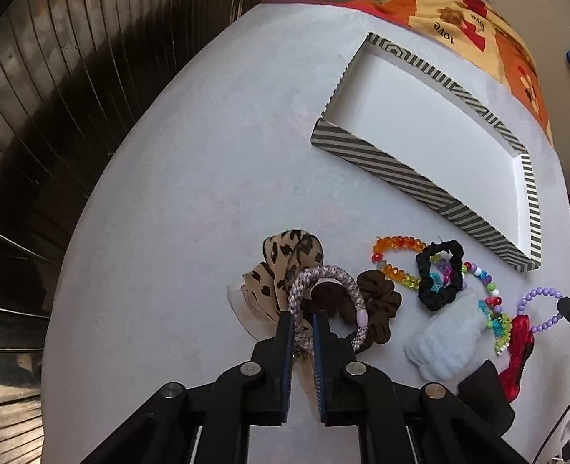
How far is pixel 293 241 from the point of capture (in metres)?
0.139

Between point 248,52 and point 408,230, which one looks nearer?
point 408,230

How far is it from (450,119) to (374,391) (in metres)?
0.384

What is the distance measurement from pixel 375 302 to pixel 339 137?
5.36 inches

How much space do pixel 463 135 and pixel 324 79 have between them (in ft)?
0.721

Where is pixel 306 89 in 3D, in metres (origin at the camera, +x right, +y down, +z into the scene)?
(0.021, -0.159, 0.254)

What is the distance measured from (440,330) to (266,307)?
12.9cm

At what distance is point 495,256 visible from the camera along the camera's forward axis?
0.231 m

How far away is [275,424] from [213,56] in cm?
34.1

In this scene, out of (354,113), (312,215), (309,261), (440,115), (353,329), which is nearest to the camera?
(309,261)

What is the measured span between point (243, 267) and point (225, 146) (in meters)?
0.106

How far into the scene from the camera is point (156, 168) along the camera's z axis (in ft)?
0.625

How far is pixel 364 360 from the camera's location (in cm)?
16.7

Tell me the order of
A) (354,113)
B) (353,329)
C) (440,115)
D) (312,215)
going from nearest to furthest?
(353,329), (312,215), (354,113), (440,115)

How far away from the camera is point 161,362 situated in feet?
0.469

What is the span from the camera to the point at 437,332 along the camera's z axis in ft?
0.505

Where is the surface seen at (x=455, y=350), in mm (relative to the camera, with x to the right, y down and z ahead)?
(124, 84, 143)

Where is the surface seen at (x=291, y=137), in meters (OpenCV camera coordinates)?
(0.005, -0.087, 0.225)

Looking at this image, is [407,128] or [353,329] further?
[407,128]

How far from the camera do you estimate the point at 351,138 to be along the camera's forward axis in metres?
0.198

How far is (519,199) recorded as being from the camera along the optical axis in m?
0.268

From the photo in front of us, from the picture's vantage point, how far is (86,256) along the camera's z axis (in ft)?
0.508

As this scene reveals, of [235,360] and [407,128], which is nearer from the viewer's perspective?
[235,360]
